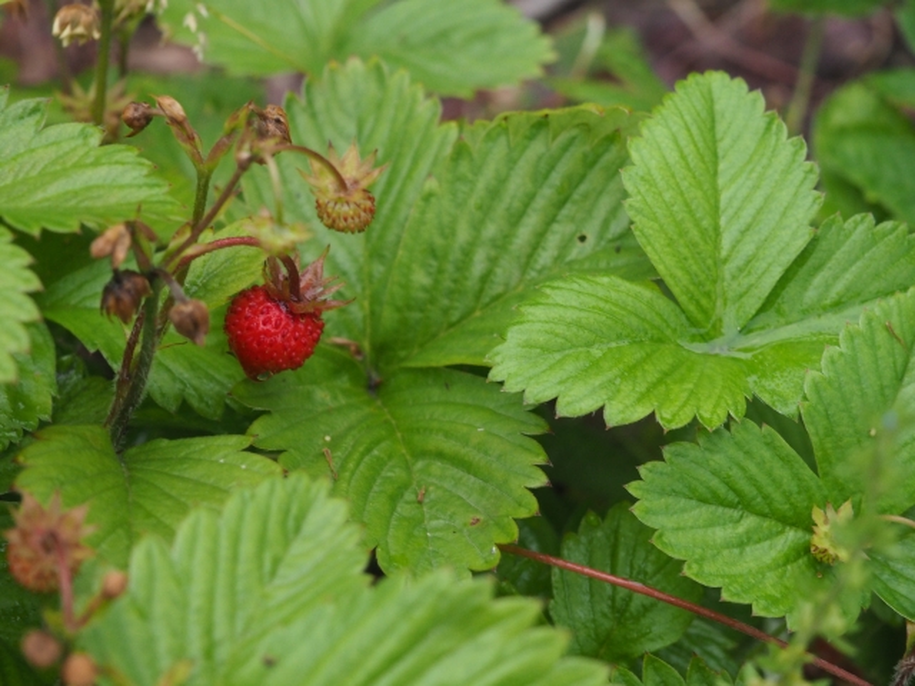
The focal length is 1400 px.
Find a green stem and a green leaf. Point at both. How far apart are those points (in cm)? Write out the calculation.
Green stem: pixel (136, 373), depth ≈ 16.9 cm
Green leaf: pixel (408, 456), depth ≈ 18.7 cm
Difference across the image ≈ 3.4 cm
Depth difference = 18.7 - 16.9 = 1.8 cm
Distance = √(difference across the image² + depth difference²) = √(3.4² + 1.8²) = 3.8 cm
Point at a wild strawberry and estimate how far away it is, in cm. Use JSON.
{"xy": [280, 317], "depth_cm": 17.5}
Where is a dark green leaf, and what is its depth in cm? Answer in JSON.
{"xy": [614, 605], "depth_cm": 18.9}
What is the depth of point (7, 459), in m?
0.178
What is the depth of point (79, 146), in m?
0.176
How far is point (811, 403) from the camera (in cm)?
17.7
